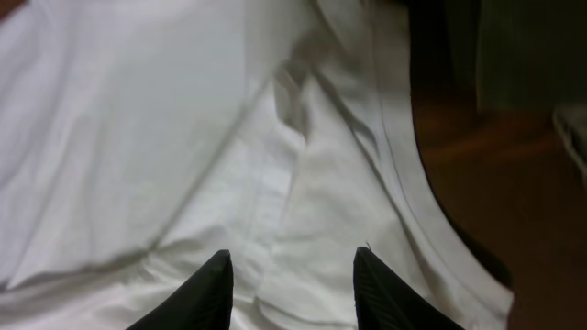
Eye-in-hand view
Measured from the fingertips in the gripper frame, the white fabric at (206, 129) lies 5.8 centimeters to the left, 0.8 centimeters up and 12.3 centimeters forward.
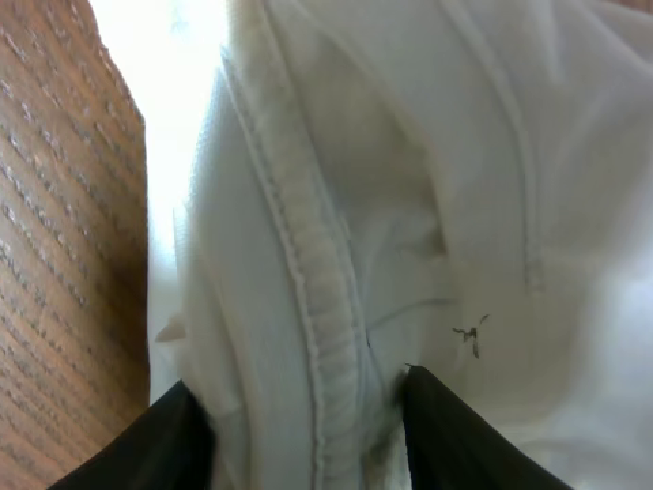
Measured from the fingertips in the gripper frame, the white fabric at (445, 165) lies 2.8 centimeters to the right, 4.9 centimeters up and 1.4 centimeters forward.
